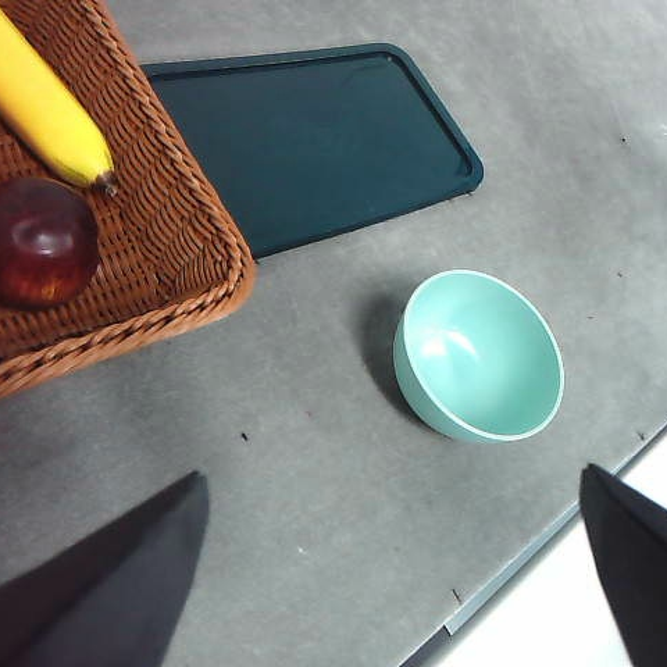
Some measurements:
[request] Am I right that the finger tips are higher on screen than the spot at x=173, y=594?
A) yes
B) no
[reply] A
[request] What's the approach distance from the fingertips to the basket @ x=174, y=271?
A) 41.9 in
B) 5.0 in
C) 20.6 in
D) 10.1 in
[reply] D
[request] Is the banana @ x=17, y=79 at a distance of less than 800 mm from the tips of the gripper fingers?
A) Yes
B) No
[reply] A
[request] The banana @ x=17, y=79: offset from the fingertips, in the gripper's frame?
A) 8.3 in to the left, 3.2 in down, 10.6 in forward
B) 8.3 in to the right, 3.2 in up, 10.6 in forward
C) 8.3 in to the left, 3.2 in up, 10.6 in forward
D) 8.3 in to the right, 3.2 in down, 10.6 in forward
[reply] C
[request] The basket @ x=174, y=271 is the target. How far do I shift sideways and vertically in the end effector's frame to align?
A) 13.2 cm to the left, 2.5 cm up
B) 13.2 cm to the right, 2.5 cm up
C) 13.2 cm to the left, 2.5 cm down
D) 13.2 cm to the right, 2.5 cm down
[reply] C
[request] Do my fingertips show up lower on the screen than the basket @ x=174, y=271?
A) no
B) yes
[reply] B
